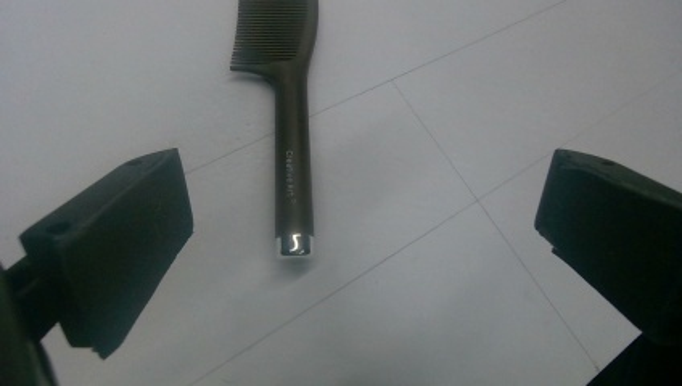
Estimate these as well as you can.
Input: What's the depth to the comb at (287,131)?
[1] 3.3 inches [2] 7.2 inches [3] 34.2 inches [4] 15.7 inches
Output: [2]
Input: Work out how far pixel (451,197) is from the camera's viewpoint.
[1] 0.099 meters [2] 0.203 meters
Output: [2]
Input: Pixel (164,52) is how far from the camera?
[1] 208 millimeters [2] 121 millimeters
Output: [1]
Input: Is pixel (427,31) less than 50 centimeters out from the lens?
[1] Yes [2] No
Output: [1]
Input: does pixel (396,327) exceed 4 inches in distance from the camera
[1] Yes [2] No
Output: [1]
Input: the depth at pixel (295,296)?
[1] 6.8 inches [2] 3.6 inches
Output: [1]
